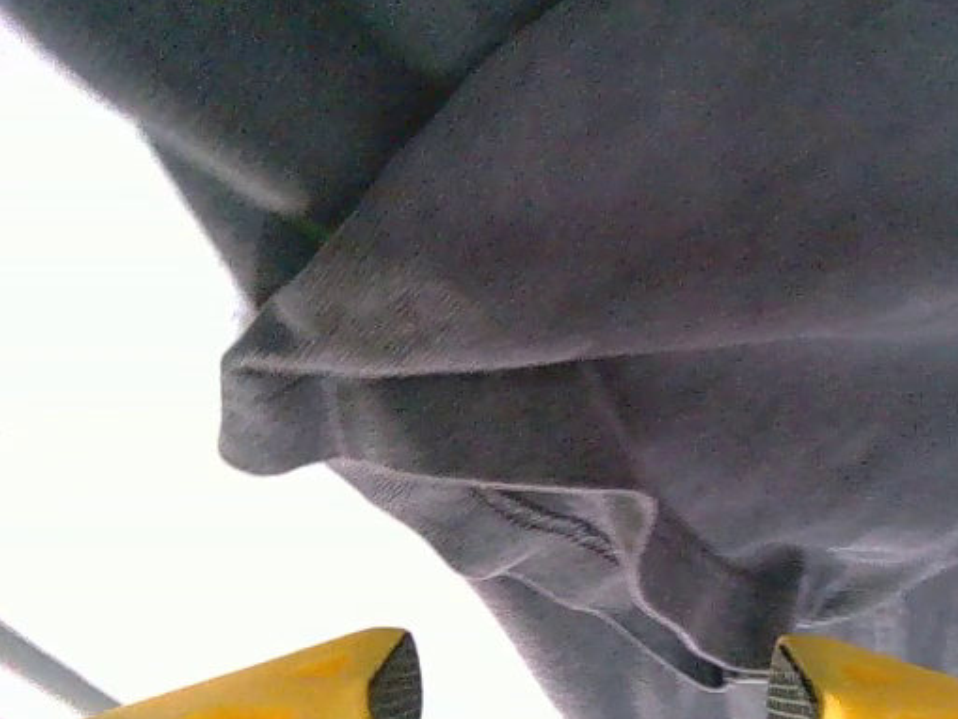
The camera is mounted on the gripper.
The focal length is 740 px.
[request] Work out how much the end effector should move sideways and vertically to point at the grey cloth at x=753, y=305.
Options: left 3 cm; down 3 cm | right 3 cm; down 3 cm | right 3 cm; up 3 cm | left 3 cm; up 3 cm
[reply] right 3 cm; up 3 cm
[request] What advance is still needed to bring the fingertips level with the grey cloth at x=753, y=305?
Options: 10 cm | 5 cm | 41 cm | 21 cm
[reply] 5 cm
